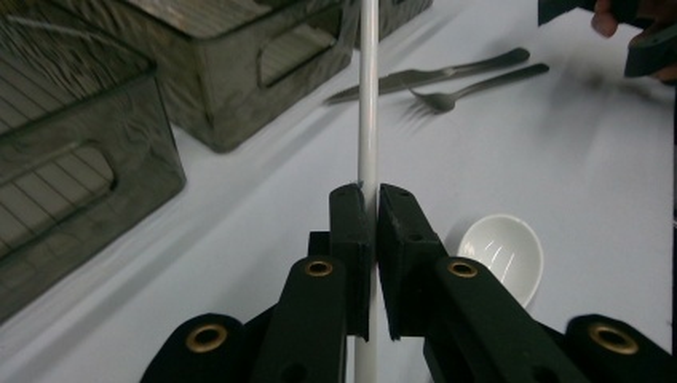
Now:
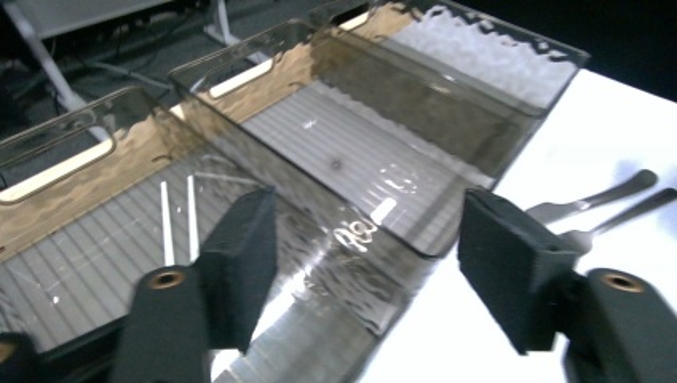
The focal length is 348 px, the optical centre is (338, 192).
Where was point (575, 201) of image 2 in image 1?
[442, 69]
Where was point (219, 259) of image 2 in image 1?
on the gripper
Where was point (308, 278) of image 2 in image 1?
hidden
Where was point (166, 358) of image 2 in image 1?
on the gripper
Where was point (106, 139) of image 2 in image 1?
out of view
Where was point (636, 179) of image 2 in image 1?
[508, 55]
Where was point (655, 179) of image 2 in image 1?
[528, 56]
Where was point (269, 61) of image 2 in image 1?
out of view
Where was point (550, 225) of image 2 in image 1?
[412, 88]
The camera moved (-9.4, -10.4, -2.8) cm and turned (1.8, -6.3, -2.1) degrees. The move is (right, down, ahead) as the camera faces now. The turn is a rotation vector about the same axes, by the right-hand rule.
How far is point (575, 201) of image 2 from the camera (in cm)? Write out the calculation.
In image 1: (442, 69)
Lens distortion: small
Without the rotation = (442, 69) rotated by (-1.8, 6.3, 2.1) degrees = (488, 81)
Parallax in y = 81 - 201 = -120 px
Pixels from centre = 81 - 192 = -111 px
Depth = (focal length * move down - pixels from centre * move ahead) / parallax = (348 * (-10.4) - (-111) * (-2.8)) / (-120) = (-3619.2 - 310.8) / (-120) = -3930 / (-120) = 32.8 cm
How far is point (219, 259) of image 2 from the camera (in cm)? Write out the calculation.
In image 1: it moves with the camera, so can't triangulate
Depth by eye ≈ 6.8 cm
